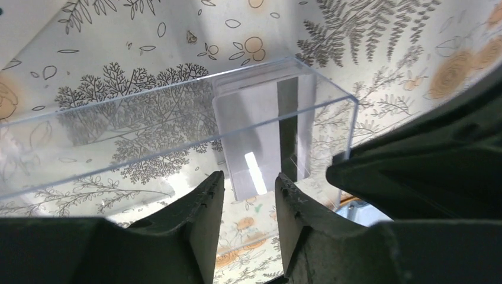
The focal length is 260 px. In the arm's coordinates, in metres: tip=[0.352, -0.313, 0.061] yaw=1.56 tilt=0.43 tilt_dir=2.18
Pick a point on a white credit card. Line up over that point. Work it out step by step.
White credit card: at (26, 15)
Where the gripper would land: (226, 134)
Offset right in the picture ≈ -0.087 m
Offset up in the picture ≈ 0.083 m
Picture right, in the arm's axes = (cos(yaw), sin(yaw)) = (cos(1.56), sin(1.56)) = (0.011, 1.000)
Picture up, in the arm's axes = (-sin(yaw), cos(yaw)) = (-1.000, 0.011)
Move = offset right × picture right + offset up × picture up = -0.087 × (0.011, 1.000) + 0.083 × (-1.000, 0.011) = (-0.084, -0.086) m
Goal = tip + move = (0.352, -0.313) + (-0.084, -0.086) = (0.268, -0.399) m
Length of the move = √((-0.084)² + (-0.086)²) = 0.120 m
Lined up before moving (within 0.02 m)? 0.120 ≥ 0.02, so no
